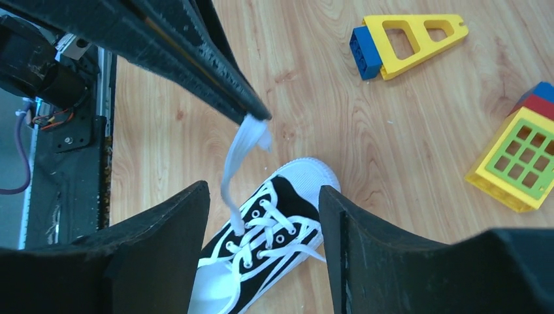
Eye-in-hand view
What sign is the yellow toy block at column 414, row 24's horizontal offset from centre if leftward counts as positive, negative or positive?

negative

If the shoe at column 247, row 261 is tapped gently on its right side as the camera sees it, so it shifts a bit, are the coloured toy block at column 362, row 45 and the shoe at column 247, row 261 closer together or further apart afterwards?

further apart

If the yellow toy block at column 414, row 24 had to be moved to sit on the centre marker, should it go right or left?

left

If the wrist camera were aimed at the shoe at column 247, row 261, which way should it pan to aim at the coloured toy block at column 362, row 45, right or left?

right

